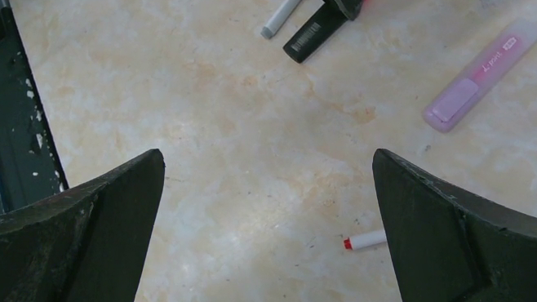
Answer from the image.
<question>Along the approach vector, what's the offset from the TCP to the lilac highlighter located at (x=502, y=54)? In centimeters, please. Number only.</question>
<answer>13.7</answer>
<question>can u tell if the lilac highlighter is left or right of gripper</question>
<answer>right</answer>
